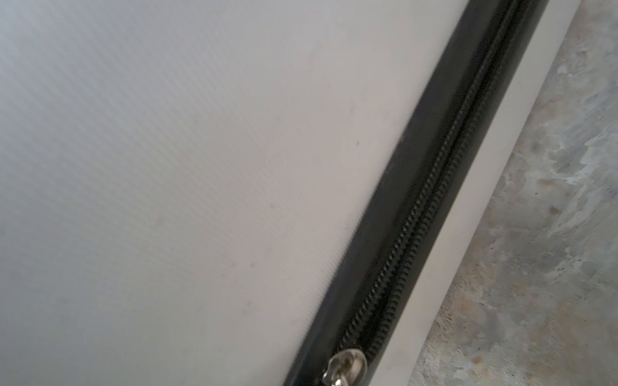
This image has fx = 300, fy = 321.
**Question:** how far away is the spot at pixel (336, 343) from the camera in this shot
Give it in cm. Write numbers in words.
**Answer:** Nine centimetres

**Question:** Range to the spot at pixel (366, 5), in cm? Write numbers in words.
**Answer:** Seven centimetres

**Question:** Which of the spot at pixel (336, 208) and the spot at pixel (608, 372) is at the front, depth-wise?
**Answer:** The spot at pixel (336, 208)

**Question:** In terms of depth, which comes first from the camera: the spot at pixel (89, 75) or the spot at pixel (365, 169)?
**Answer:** The spot at pixel (89, 75)

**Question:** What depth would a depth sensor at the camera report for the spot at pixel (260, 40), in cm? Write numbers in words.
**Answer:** Six centimetres

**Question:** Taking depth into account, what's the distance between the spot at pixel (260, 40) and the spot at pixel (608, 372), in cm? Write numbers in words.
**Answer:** Twenty centimetres

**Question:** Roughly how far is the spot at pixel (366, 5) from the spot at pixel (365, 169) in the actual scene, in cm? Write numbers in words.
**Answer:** Three centimetres

